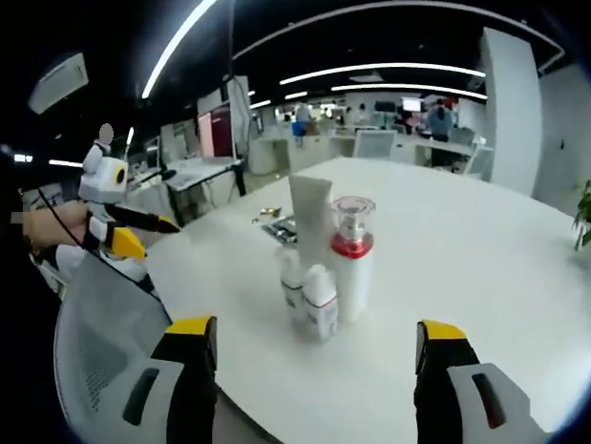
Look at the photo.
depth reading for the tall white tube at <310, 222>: 21.9 centimetres.
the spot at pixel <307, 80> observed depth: 461.1 centimetres.
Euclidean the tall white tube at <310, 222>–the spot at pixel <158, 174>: 142.2 centimetres.
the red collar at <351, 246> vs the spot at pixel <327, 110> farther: The spot at pixel <327, 110>.
